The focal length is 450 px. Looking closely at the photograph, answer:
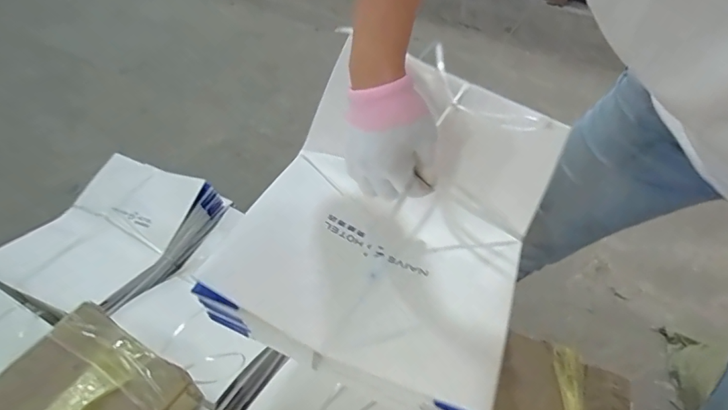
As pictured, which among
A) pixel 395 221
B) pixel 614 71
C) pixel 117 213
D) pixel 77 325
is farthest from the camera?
pixel 614 71

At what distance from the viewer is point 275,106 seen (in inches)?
60.90

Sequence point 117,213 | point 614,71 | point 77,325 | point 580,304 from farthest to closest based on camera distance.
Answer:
point 614,71 → point 580,304 → point 117,213 → point 77,325

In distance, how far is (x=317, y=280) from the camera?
40.0cm

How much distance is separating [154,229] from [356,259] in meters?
0.62

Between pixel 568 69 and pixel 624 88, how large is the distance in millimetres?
1934

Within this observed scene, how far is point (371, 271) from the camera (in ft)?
1.36

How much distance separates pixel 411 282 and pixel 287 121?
1.22 m

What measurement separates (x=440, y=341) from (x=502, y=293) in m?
0.08

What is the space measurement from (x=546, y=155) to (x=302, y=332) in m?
0.31

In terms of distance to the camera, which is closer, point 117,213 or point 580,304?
point 117,213

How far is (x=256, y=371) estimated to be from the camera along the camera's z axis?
2.358 ft

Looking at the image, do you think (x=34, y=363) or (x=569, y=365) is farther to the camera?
(x=569, y=365)

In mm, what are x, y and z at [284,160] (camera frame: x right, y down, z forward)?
(-263, -146, 1513)

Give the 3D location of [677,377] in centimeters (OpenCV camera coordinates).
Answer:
(70.6, 38.6, 96.7)

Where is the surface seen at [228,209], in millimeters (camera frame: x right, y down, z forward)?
(-283, 11, 957)

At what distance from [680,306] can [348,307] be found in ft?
3.77

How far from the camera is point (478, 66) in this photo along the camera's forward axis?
7.066 feet

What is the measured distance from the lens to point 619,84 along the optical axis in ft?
1.75

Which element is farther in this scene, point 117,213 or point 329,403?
point 117,213

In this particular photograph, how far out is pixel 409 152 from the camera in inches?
14.89

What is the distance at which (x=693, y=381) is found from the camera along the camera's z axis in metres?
0.93

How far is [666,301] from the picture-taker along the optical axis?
114.0 cm
